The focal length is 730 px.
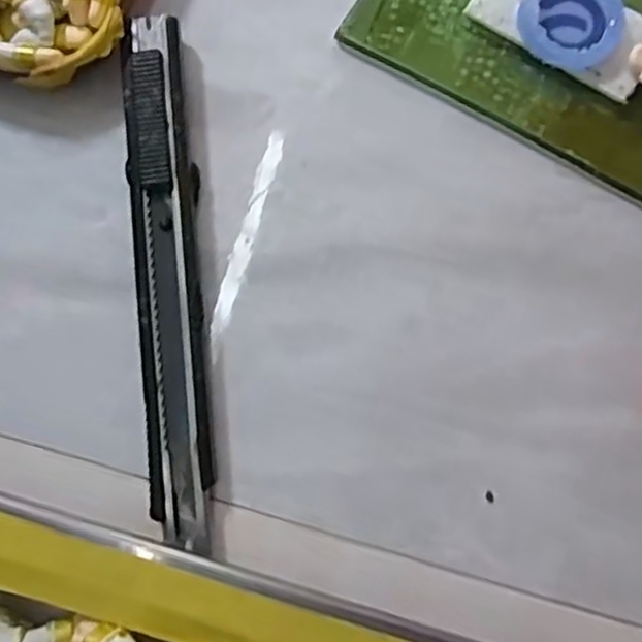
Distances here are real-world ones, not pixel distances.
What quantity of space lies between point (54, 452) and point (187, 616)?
5.2 centimetres

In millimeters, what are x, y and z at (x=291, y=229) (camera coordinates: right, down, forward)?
(-8, -24, 187)

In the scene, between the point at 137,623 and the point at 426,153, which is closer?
the point at 137,623

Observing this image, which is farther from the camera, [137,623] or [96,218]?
[96,218]

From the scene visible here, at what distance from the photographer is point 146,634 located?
0.160 metres

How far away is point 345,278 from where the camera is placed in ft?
0.612

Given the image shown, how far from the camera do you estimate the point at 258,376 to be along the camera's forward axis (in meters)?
0.183

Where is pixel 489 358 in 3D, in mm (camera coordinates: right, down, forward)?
(42, 9, 185)

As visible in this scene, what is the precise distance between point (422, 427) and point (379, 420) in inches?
0.42

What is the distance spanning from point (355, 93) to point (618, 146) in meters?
0.070

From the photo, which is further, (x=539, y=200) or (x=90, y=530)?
(x=539, y=200)

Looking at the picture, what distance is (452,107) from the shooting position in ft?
0.628

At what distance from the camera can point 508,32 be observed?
18.7 cm

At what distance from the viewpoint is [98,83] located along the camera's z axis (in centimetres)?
18.8

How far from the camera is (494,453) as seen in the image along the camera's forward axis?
182 mm

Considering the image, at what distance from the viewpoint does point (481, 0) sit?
0.187 m

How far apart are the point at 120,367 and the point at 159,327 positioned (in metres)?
0.017

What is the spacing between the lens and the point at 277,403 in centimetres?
18.3

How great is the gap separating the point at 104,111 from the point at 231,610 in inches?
4.85

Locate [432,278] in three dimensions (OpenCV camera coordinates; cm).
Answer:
(2.9, -1.2, 18.7)

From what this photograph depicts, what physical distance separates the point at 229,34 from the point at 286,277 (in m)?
0.069
